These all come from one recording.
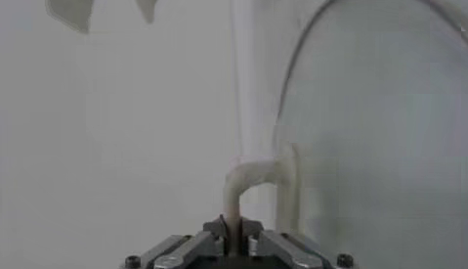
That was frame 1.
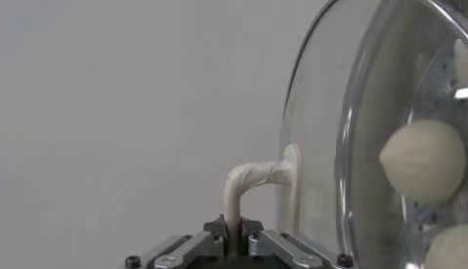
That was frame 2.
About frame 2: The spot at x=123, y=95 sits 524 millimetres from the camera.
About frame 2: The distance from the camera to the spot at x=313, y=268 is 149 millimetres.
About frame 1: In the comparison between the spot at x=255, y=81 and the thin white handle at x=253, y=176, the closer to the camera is the thin white handle at x=253, y=176.
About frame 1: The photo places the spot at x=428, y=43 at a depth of 143 millimetres.
